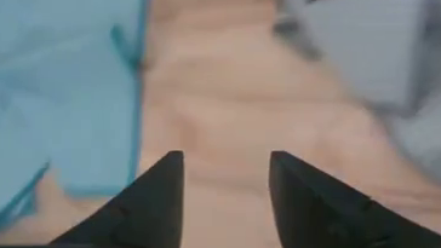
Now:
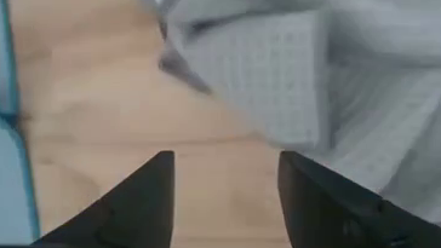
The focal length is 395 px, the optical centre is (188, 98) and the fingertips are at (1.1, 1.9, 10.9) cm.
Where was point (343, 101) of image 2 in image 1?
[432, 67]
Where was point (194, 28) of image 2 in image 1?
out of view
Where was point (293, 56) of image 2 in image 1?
[395, 23]
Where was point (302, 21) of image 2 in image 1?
out of view
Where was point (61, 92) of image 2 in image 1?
[179, 48]
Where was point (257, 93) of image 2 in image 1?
[357, 51]
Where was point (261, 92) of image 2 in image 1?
[361, 50]
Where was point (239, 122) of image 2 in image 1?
[332, 82]
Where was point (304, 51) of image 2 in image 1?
[405, 20]
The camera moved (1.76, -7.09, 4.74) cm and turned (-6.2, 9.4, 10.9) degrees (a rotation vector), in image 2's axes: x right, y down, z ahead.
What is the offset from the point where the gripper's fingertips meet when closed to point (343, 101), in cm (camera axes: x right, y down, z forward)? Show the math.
Match in image 1: (432, 67)
Lens distortion: small
Corrected for the turn = (432, 67) rotated by (6.2, -9.4, -10.9) degrees = (341, -9)
Disparity in y = -9 - 101 = -110 px
Pixels from centre = -9 - 98 = -107 px
Depth = (focal length · move down - pixels from centre · move ahead) / disparity = (395 · (-7.09) - (-107) · 4.74) / (-110) = (-2800.55 - (-507.18)) / (-110) = -2293.37 / (-110) = 20.8 cm
Right of the camera = (x - centre x) · depth / focal length = (343 - 188) · 20.8 / 395 = 8.2 cm
Down from the camera = (y - centre y) · depth / focal length = (101 - 98) · 20.8 / 395 = 0.2 cm
Offset = (right, down, depth) - fingertips = (8.2, 0.2, 20.8) - (1.1, 1.9, 10.9) = (7.1, -1.7, 9.9) cm
Between the fingers? no
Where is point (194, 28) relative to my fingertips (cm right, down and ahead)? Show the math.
Match in image 1: out of view, so can't triangulate
Estimated depth ≈ 22.0 cm
Right of the camera = (x - centre x) · depth / focal length = (194 - 188) · 22.0 / 395 = 0.3 cm
Down from the camera = (y - centre y) · depth / focal length = (28 - 98) · 22.0 / 395 = -3.9 cm
Offset = (right, down, depth) - fingertips = (0.3, -3.9, 22.0) - (1.1, 1.9, 10.9) = (-0.8, -5.8, 11.1) cm
Between the fingers? no
